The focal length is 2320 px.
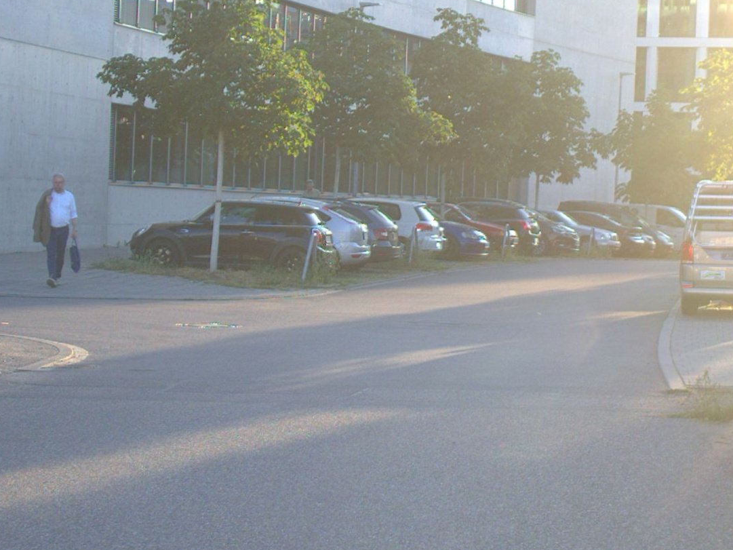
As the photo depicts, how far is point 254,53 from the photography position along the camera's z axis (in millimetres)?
40586

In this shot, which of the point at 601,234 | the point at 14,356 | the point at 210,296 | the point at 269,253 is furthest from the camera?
the point at 601,234

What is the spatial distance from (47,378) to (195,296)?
15.0m

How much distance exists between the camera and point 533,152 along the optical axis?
71.0 meters

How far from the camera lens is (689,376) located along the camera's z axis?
2237 centimetres

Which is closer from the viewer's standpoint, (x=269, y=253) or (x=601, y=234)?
(x=269, y=253)

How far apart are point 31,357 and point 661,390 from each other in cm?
681

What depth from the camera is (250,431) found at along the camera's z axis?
16.8 meters

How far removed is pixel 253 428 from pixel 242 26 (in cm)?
2474

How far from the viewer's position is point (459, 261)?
51.4m

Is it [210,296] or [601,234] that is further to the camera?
[601,234]

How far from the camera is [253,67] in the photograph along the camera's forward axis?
40391 mm

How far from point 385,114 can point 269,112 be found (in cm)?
922

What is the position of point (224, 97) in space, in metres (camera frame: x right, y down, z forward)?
(-2.49, -3.08, 40.57)

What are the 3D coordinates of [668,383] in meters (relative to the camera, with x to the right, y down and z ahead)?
(2.83, 1.01, 21.83)

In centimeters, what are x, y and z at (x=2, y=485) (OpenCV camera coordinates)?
(-205, 118, 1314)

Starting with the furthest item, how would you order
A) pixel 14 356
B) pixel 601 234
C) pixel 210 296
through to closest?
pixel 601 234
pixel 210 296
pixel 14 356

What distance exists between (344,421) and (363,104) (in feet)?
109

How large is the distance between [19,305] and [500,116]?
94.6ft

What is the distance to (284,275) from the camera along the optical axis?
4133 cm

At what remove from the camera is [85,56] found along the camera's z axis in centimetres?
4875

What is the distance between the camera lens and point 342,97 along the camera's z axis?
41573mm
